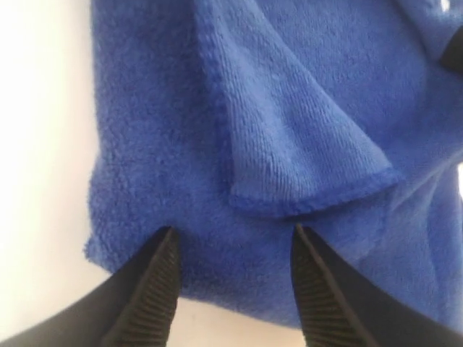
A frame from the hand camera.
The lateral offset of the towel near column 315, row 142 from the gripper fingertips is 3.2 cm right.
The camera is separated from the towel near column 315, row 142 by 13.8 cm.
To face the towel near column 315, row 142 head-on, the arm should shift in its camera frame up.
